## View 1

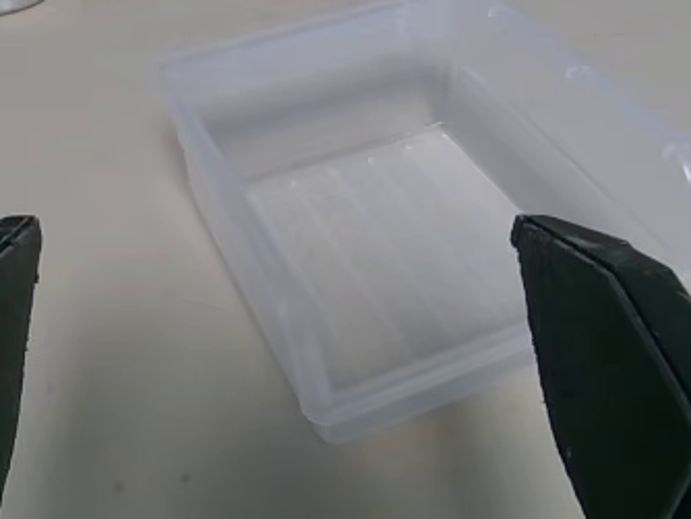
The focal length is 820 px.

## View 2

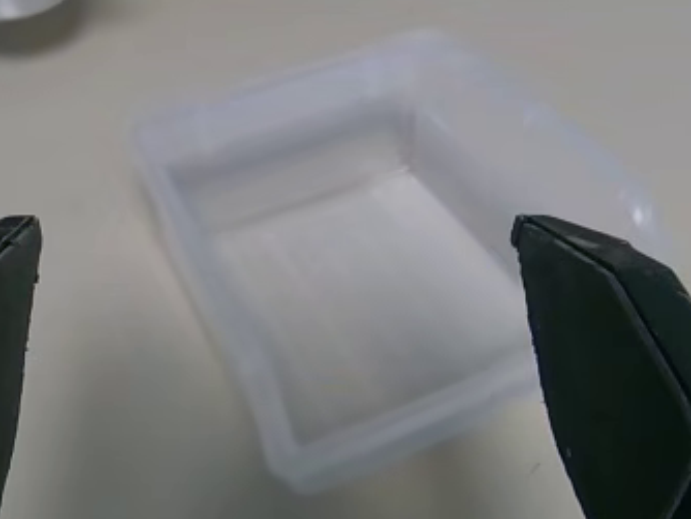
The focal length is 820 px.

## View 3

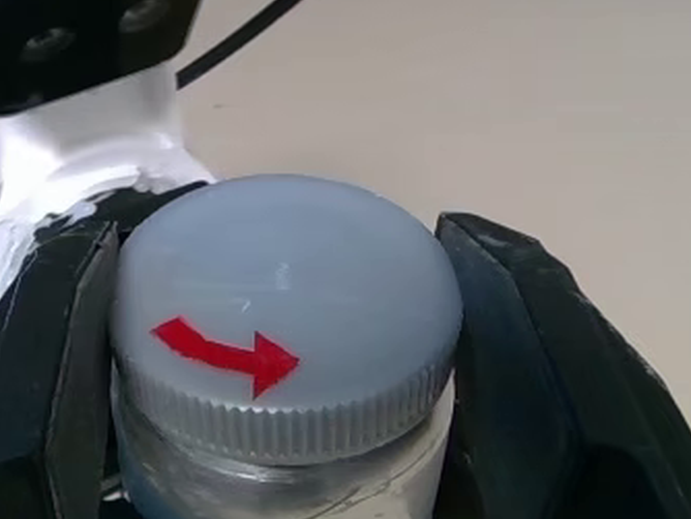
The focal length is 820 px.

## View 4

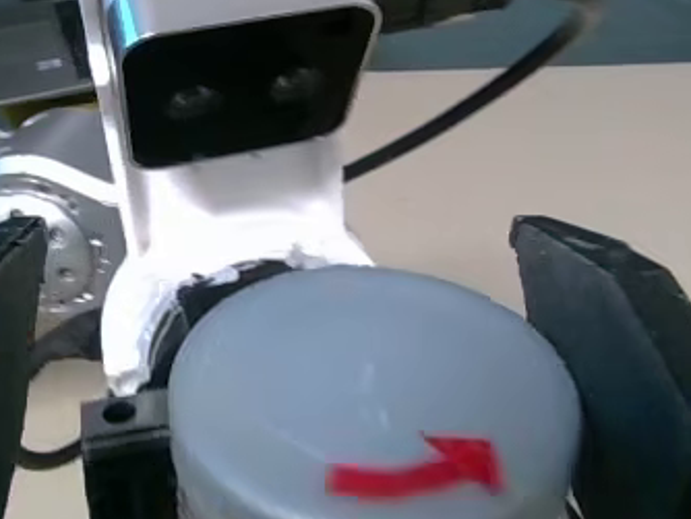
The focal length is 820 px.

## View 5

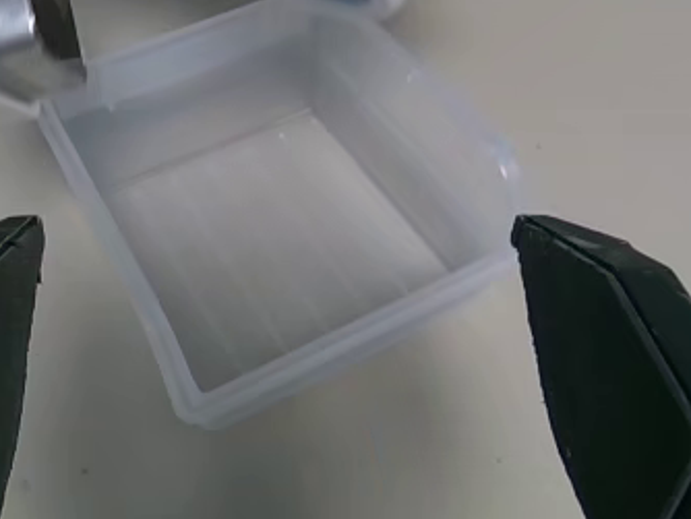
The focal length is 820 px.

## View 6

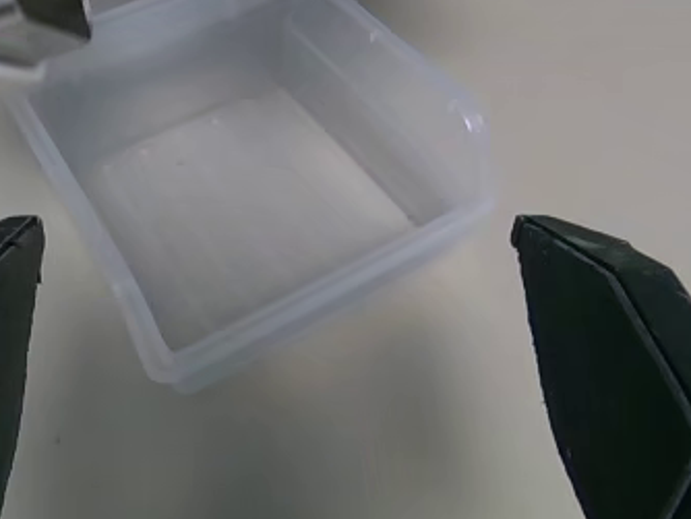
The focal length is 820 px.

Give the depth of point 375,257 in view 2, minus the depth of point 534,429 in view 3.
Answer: 17.4 centimetres
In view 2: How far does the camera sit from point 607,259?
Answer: approximately 10.8 centimetres
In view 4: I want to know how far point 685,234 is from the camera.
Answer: approximately 51.9 centimetres
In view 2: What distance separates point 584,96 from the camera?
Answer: approximately 33.5 centimetres
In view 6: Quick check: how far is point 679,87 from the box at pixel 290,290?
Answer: approximately 15.8 centimetres
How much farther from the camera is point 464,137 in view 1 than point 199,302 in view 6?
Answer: 4.1 centimetres
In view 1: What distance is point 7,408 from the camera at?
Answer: approximately 10.0 centimetres
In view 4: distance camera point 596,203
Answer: approximately 55.1 centimetres
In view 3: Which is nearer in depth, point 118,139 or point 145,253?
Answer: point 145,253
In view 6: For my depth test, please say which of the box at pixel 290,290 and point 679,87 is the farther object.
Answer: point 679,87
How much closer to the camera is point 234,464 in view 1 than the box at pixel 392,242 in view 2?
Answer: 7.5 centimetres
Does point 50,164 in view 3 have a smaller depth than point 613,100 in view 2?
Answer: yes
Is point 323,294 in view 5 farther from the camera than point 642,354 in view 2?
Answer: yes
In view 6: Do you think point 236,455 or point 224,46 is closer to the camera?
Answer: point 236,455
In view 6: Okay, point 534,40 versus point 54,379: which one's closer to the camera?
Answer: point 54,379
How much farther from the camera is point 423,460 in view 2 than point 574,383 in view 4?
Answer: 11.2 centimetres
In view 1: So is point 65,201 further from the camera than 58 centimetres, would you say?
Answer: no
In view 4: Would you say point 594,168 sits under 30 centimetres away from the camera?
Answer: no
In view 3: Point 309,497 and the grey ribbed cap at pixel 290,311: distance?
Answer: approximately 2.5 centimetres
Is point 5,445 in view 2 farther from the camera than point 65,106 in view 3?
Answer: no
